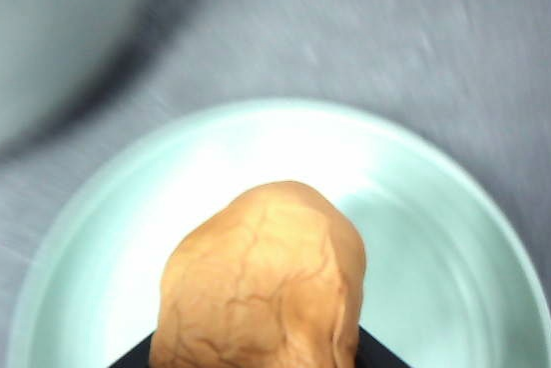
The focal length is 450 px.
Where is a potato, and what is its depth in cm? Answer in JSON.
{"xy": [252, 366], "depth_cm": 7.9}
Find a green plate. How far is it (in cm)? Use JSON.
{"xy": [456, 304], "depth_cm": 16.7}
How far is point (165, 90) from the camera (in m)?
0.229
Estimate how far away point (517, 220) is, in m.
0.175
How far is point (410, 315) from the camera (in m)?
0.172
